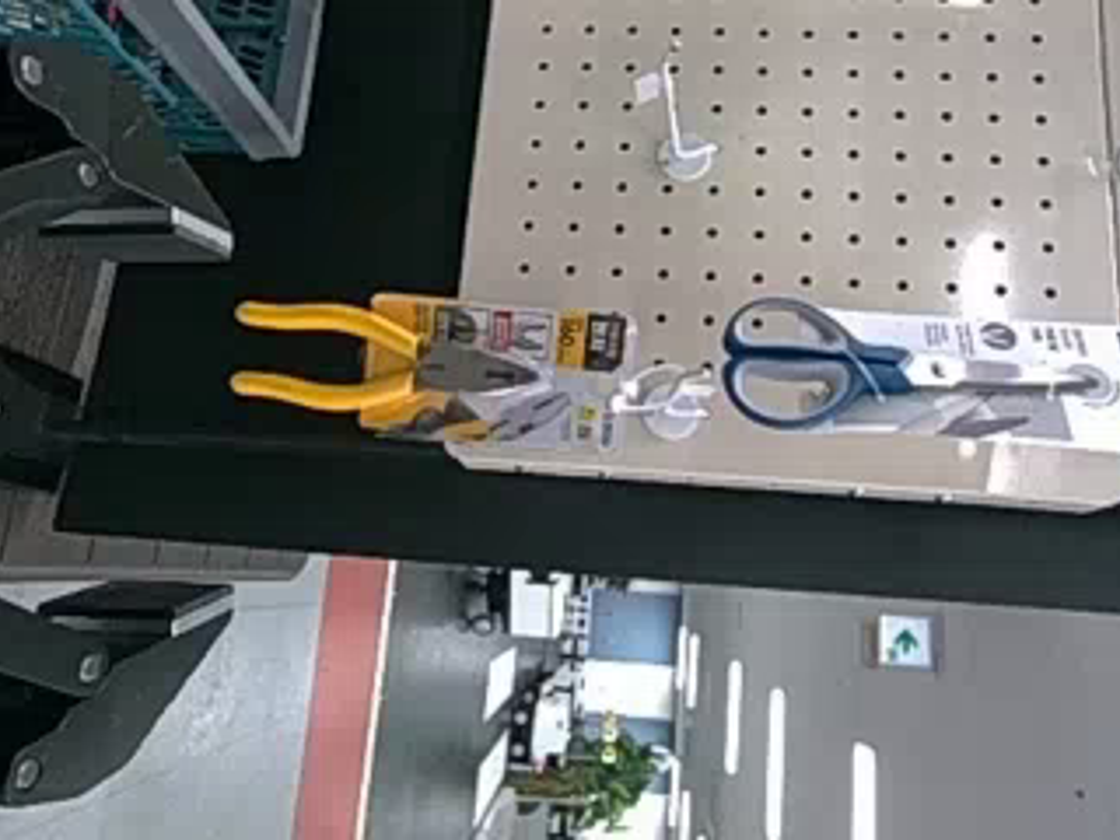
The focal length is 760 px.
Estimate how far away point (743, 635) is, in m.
4.015
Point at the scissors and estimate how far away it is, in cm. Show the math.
Position in the image: (848, 369)
Opposite edges: (726, 364), (1041, 364)
Apparent span = 1041 - 726 = 315 px
Real span: about 15.1 cm
Depth = focal length * real span / apparent span = 760 * 15.1 / 315 = 36.4 cm
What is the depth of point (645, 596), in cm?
453.7
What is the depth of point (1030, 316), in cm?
45.0
